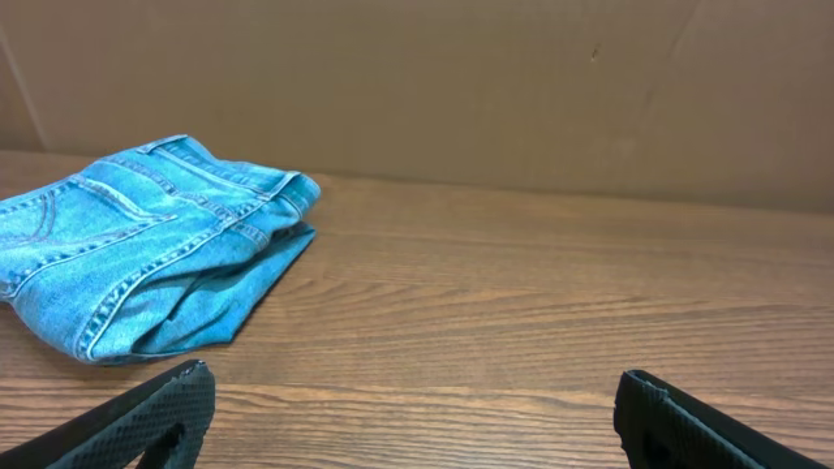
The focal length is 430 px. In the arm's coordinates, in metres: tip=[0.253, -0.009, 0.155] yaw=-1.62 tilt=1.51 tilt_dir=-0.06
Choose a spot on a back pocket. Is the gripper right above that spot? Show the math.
Back pocket: pixel (76, 216)
Where the gripper would land: below the picture
Error right in the picture: about -0.272 m
Error up in the picture: about 0.246 m
Picture right, in the arm's axes = (cos(yaw), sin(yaw)) = (cos(-1.62), sin(-1.62)) = (-0.049, -0.999)
Picture up, in the arm's axes = (-sin(yaw), cos(yaw)) = (0.999, -0.049)
Move = error right * picture right + error up * picture up = -0.272 * (-0.049, -0.999) + 0.246 * (0.999, -0.049) = (0.259, 0.260) m
Goal = tip + move = (0.253, -0.009) + (0.259, 0.260) = (0.512, 0.251) m
Distance to move = sqrt(0.259^2 + 0.260^2) = 0.367 m
Lined up (within 0.02 m)? 0.367 >= 0.02, so no
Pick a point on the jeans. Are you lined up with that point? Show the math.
Jeans: pixel (149, 246)
Where the gripper would land: below the picture
Error right in the picture: about -0.185 m
Error up in the picture: about 0.199 m
Picture right, in the arm's axes = (cos(yaw), sin(yaw)) = (cos(-1.62), sin(-1.62)) = (-0.049, -0.999)
Picture up, in the arm's axes = (-sin(yaw), cos(yaw)) = (0.999, -0.049)
Move = error right * picture right + error up * picture up = -0.185 * (-0.049, -0.999) + 0.199 * (0.999, -0.049) = (0.208, 0.175) m
Goal = tip + move = (0.253, -0.009) + (0.208, 0.175) = (0.461, 0.166) m
Distance to move = sqrt(0.208^2 + 0.175^2) = 0.272 m
Lined up (within 0.02 m)? 0.272 >= 0.02, so no
